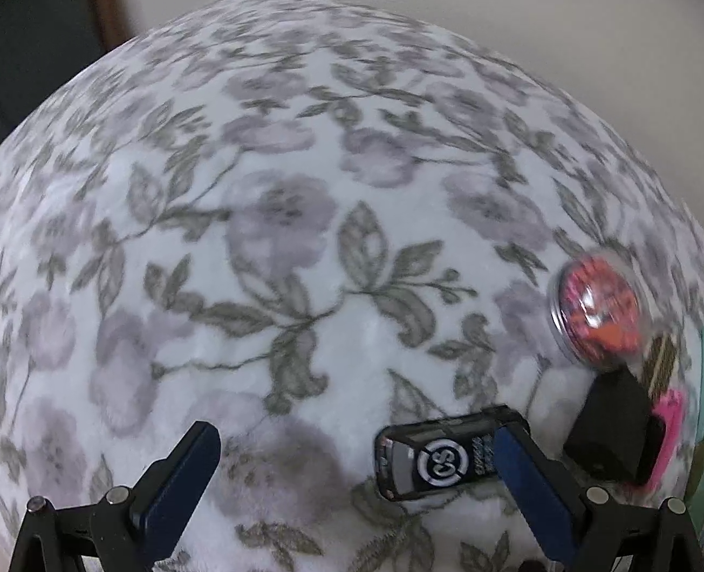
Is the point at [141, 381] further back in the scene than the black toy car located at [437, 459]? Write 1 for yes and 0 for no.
1

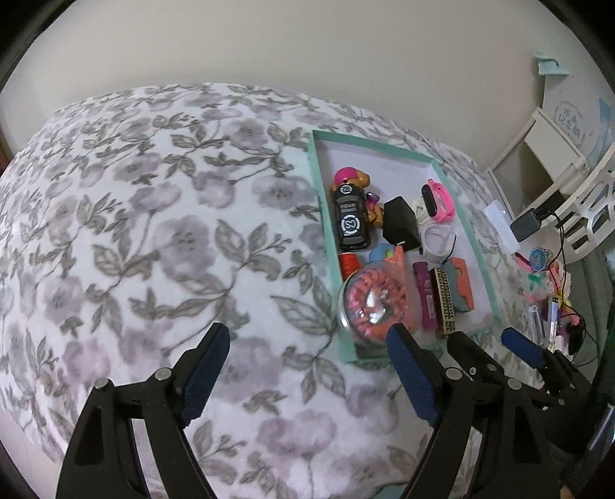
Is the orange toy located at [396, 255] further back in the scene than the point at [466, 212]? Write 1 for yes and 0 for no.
0

